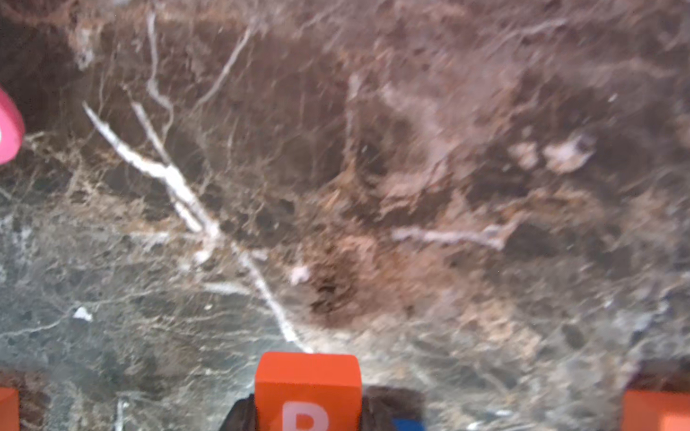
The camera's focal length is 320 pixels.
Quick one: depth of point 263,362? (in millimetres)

89 millimeters

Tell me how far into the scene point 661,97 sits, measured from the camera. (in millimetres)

132 millimeters

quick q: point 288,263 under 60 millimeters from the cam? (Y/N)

N

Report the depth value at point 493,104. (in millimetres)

131 millimeters

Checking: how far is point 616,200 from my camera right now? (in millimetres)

133 millimeters

